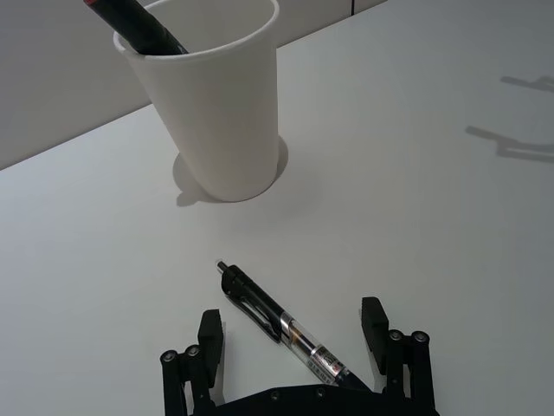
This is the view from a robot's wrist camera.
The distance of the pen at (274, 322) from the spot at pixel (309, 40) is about 13 inches.
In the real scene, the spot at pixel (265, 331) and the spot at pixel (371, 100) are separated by 9 inches, point to point.
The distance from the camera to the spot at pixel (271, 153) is 9 inches.
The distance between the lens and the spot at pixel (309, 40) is 16 inches.
